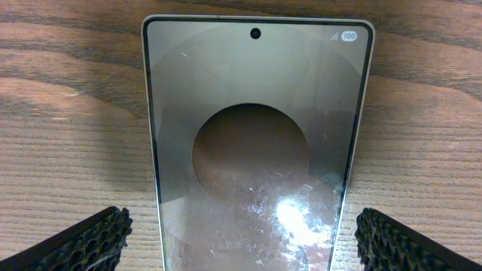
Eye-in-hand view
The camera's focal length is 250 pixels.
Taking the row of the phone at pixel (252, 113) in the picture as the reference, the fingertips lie below it.
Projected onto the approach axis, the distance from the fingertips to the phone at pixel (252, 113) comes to 0.013 m.
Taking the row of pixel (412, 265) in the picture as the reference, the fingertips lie above it.
